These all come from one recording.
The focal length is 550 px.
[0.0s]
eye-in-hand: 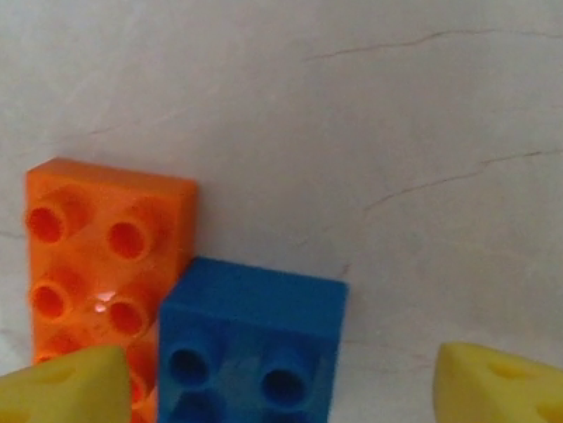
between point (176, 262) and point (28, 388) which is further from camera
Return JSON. {"answer": "point (176, 262)"}
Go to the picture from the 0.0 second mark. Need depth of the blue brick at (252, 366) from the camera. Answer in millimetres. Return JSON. {"answer_mm": 98}
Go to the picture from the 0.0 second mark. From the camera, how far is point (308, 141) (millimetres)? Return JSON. {"answer_mm": 99}
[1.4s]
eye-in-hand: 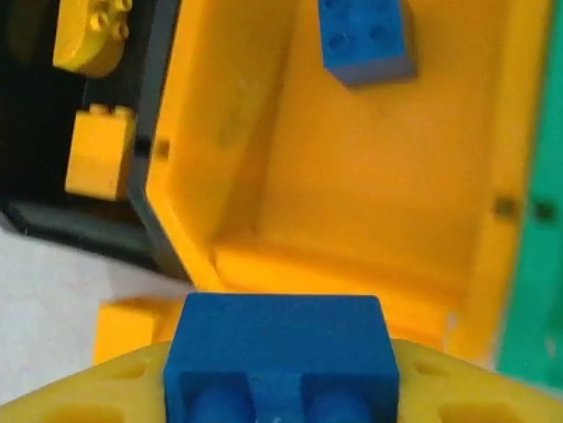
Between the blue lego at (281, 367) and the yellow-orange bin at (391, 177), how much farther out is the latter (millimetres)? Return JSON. {"answer_mm": 168}
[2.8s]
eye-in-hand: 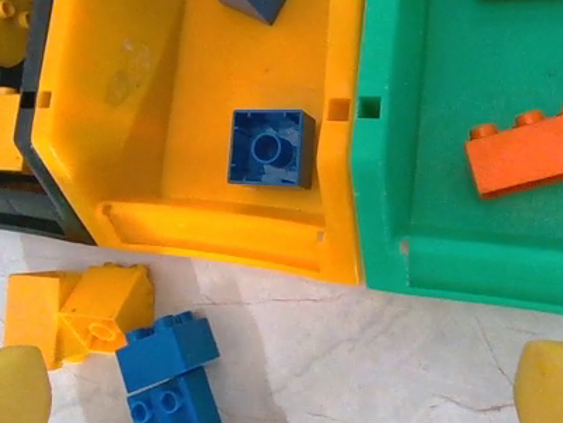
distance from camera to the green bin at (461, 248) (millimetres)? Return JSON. {"answer_mm": 181}
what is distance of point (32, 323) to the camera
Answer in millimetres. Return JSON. {"answer_mm": 259}
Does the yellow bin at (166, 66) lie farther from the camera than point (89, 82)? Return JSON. {"answer": true}
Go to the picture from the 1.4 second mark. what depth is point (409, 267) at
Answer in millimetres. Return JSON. {"answer_mm": 235}
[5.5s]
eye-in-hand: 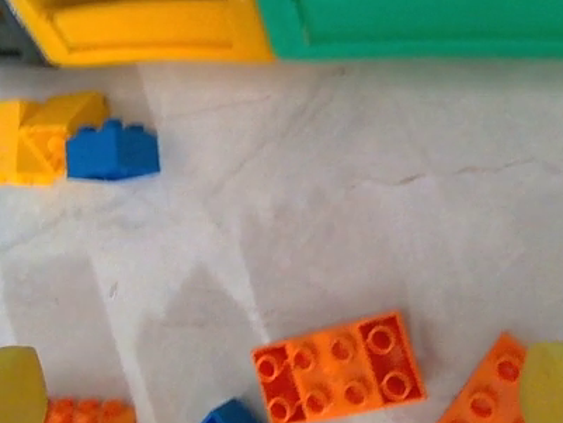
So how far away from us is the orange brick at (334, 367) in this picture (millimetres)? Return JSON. {"answer_mm": 212}
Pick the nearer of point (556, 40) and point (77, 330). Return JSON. {"answer": "point (556, 40)"}
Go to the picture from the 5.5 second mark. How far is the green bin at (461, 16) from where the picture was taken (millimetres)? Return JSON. {"answer_mm": 172}
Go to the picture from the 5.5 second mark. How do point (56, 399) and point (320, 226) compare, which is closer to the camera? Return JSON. {"answer": "point (320, 226)"}
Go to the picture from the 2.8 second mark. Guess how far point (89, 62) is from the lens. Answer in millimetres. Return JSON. {"answer_mm": 213}
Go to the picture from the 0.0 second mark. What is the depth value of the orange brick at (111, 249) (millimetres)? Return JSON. {"answer_mm": 100}
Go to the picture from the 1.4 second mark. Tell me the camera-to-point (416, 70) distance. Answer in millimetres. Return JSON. {"answer_mm": 228}
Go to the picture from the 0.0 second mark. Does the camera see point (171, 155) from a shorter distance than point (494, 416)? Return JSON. {"answer": false}
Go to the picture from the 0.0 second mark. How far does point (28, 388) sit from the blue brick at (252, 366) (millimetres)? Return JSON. {"answer_mm": 37}
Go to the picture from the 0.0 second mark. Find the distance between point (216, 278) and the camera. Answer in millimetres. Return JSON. {"answer_mm": 106}
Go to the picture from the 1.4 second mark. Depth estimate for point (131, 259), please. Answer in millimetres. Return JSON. {"answer_mm": 254}
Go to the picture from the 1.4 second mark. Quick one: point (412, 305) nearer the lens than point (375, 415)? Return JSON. {"answer": false}
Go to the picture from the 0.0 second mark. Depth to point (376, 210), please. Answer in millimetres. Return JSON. {"answer_mm": 102}
